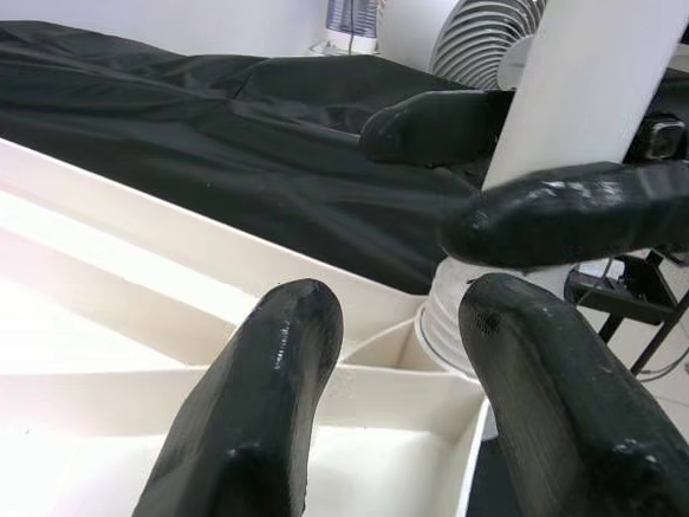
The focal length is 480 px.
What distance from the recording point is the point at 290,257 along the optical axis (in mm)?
223

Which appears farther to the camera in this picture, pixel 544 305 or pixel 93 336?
pixel 93 336

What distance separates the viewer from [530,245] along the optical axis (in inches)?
4.88

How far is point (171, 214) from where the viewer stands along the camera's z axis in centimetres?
24.9

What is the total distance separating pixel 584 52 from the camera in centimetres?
12.5

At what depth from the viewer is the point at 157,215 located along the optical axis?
25.2cm

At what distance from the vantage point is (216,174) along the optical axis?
1.134 ft

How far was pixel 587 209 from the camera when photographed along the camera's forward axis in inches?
4.85

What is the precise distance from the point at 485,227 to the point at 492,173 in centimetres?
3.7

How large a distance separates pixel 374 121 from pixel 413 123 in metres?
0.016

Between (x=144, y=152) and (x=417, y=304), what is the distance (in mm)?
259

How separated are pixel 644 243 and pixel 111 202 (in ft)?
0.798

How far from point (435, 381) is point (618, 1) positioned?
5.02 inches

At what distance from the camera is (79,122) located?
39.7 centimetres

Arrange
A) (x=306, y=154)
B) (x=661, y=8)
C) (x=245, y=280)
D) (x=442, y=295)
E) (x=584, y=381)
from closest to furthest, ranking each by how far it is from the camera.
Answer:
(x=584, y=381), (x=661, y=8), (x=442, y=295), (x=245, y=280), (x=306, y=154)

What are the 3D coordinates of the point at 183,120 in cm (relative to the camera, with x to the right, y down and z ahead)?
(-14.2, -12.2, 42.8)

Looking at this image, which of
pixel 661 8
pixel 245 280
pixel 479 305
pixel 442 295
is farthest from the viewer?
pixel 245 280

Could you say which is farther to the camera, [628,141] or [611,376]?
[628,141]

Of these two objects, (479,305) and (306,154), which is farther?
(306,154)

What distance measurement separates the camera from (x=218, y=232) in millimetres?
235

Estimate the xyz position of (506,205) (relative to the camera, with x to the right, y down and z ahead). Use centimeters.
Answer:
(4.1, -1.4, 12.1)

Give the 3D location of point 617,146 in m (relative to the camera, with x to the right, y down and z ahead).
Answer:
(0.077, -0.032, 0.132)

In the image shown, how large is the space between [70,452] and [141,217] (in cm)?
12.8
